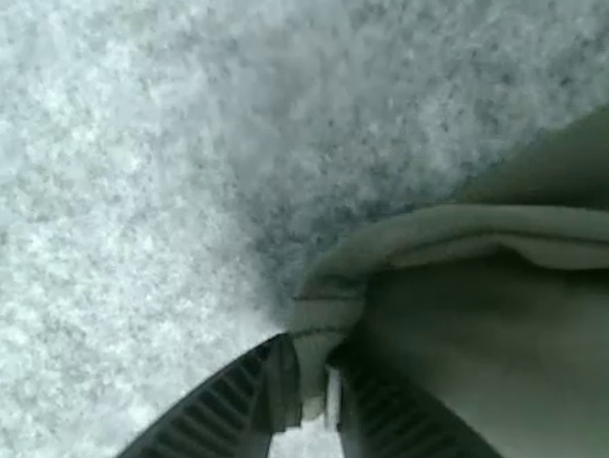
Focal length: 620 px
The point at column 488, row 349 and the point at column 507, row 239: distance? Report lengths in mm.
Between the point at column 488, row 349 and the point at column 507, row 239, the distance is 23 mm.
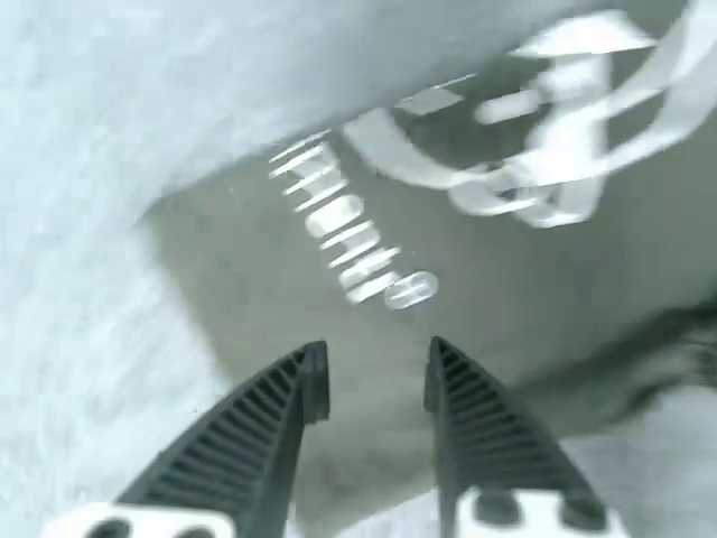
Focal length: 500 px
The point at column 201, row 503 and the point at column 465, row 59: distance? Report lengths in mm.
Between the point at column 201, row 503 and the point at column 465, row 59, the distance is 178 mm.
